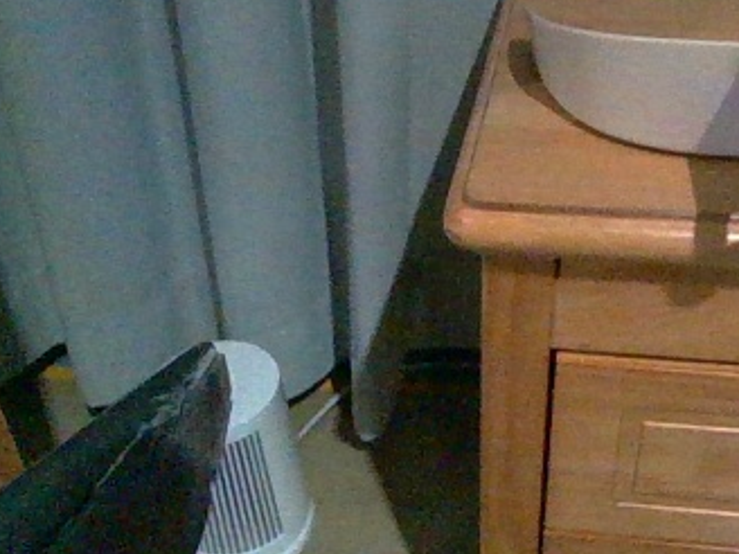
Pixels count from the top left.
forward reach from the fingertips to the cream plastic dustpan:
315 millimetres
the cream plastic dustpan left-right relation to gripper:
right
